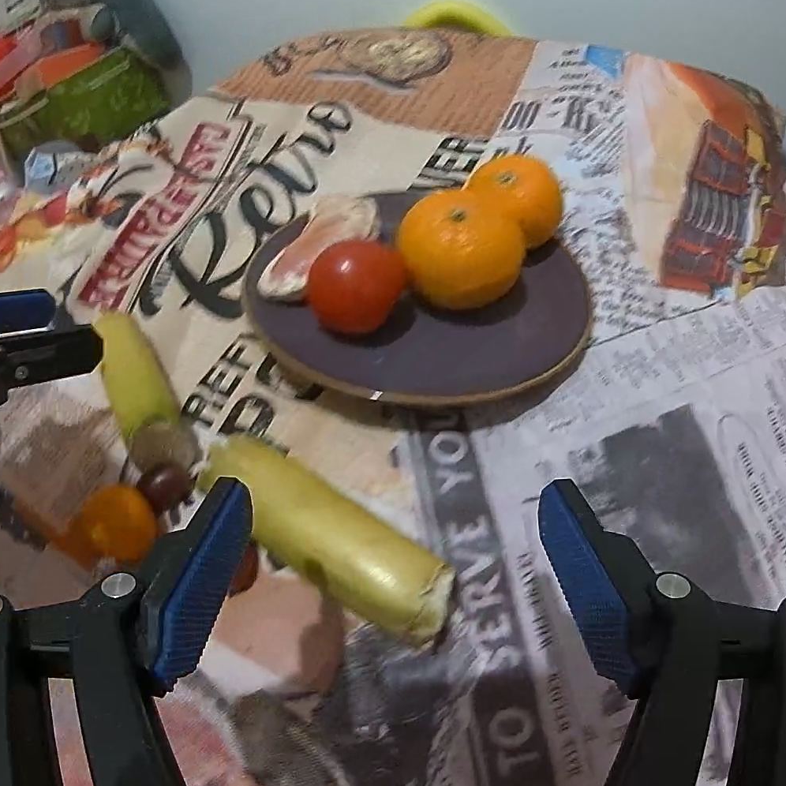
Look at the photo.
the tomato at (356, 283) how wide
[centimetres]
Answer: 4.5 cm
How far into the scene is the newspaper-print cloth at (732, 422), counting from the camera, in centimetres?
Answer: 19.7 cm
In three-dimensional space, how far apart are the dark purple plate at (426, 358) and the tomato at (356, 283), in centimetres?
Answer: 4.9 cm
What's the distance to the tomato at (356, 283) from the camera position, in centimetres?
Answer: 22.4 cm
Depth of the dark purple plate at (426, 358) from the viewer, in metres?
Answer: 0.235 m
